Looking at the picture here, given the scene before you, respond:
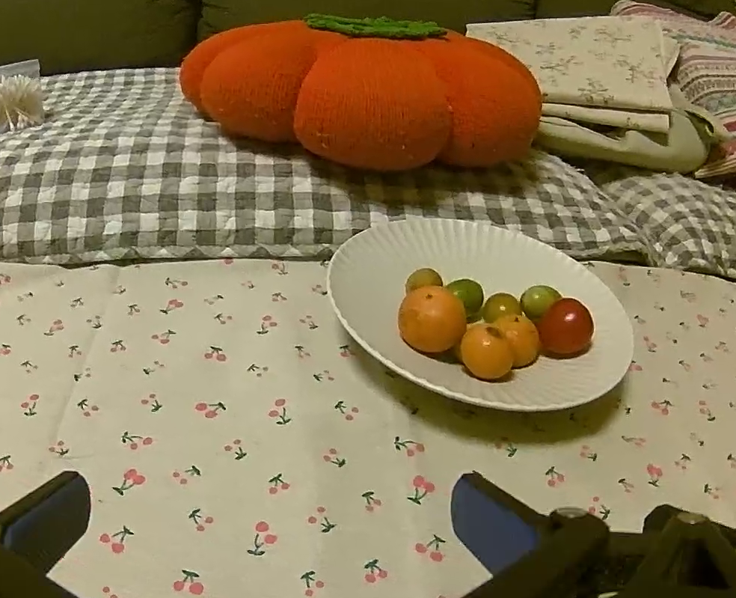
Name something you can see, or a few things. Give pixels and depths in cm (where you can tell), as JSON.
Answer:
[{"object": "white ribbed plate", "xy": [562, 383], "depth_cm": 31.7}, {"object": "orange pumpkin cushion", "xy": [360, 91], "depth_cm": 41.2}, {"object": "small clear bag", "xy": [14, 95]}, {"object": "cherry-print tablecloth", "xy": [166, 413], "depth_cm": 29.3}, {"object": "checked blanket", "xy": [129, 181], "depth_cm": 41.6}]

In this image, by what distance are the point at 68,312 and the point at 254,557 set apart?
236mm

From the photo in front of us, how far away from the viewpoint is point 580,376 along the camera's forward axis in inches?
12.64

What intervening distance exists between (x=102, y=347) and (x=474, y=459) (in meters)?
0.240

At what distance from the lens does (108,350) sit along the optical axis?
0.329 metres

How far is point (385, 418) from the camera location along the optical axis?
0.306 m

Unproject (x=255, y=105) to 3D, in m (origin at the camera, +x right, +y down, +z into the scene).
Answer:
(-0.086, -0.158, 0.428)

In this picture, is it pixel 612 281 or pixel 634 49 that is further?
pixel 634 49

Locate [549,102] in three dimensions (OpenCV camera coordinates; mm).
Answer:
(231, -242, 639)

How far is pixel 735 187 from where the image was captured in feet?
2.075

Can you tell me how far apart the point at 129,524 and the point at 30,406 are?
0.354ft

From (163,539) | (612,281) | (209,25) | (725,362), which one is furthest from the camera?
(209,25)

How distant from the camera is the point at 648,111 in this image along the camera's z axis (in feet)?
1.954

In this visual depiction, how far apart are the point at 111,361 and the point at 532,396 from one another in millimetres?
253

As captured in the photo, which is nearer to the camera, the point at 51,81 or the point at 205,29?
the point at 51,81

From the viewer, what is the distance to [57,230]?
1.282 ft

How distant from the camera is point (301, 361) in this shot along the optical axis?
13.20 inches

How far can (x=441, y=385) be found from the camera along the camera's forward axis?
11.48 inches
